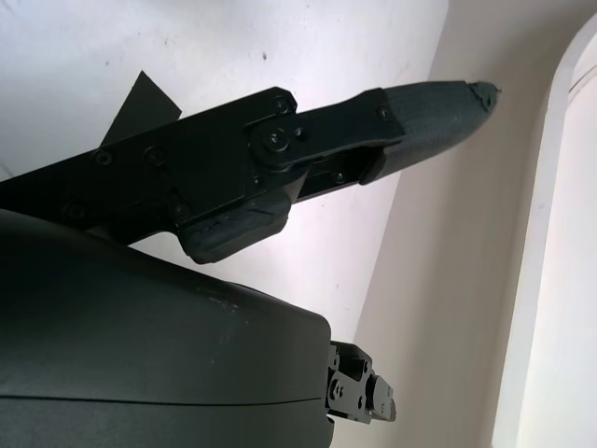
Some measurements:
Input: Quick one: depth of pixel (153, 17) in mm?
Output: 170
